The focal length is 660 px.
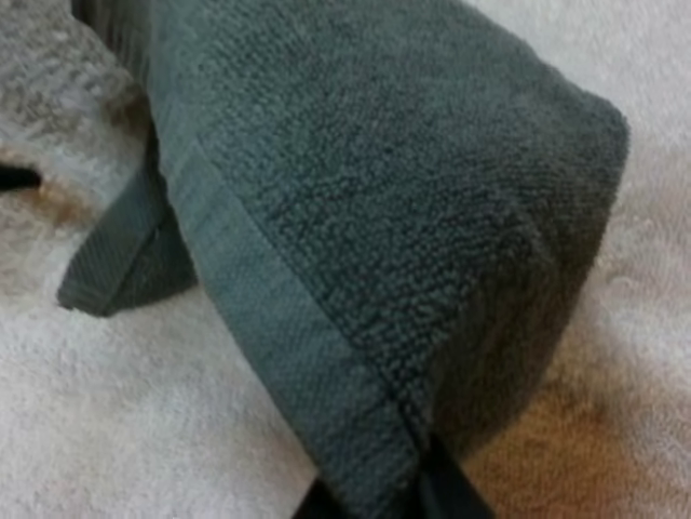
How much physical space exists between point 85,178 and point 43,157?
19 millimetres

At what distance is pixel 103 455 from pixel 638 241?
21.9cm

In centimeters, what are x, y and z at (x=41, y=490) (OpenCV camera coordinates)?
(-12.0, 8.5, 25.5)

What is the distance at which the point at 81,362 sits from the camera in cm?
25.7

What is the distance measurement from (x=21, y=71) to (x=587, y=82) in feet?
0.721

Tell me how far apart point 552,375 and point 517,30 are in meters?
0.132

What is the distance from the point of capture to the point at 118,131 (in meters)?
0.258

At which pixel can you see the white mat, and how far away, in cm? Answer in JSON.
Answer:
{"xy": [163, 434], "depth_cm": 25.4}

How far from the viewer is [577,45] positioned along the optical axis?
253 mm

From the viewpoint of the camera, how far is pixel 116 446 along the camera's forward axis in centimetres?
25.5

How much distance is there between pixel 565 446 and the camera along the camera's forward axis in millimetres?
246

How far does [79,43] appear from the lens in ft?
0.854

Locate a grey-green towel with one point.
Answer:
(378, 184)

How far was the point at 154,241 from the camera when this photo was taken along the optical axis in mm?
232

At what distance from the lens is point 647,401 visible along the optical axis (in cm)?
24.6

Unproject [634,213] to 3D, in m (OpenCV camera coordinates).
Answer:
(0.105, -0.021, 0.249)
